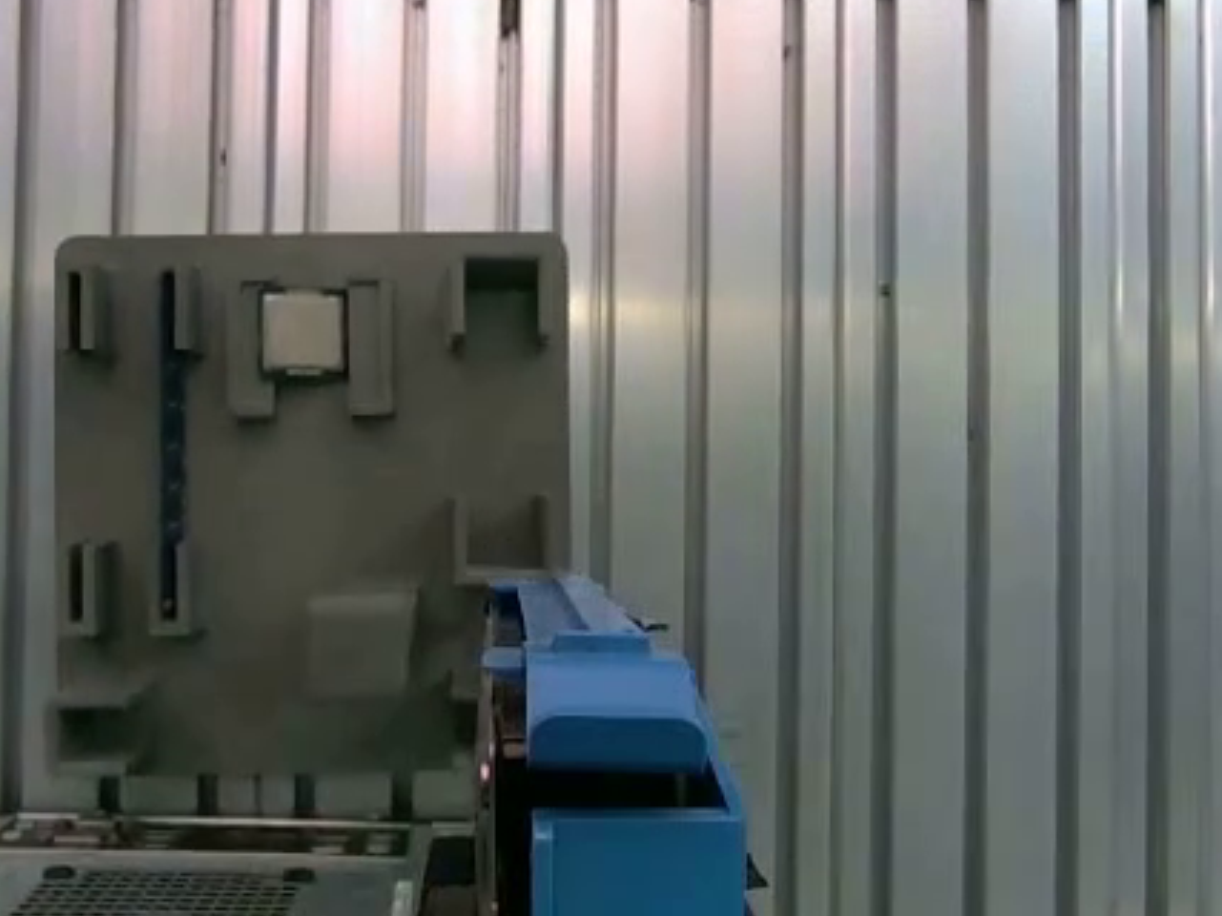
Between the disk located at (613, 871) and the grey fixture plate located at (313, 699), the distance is 37 cm.
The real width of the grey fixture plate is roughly 21 cm.
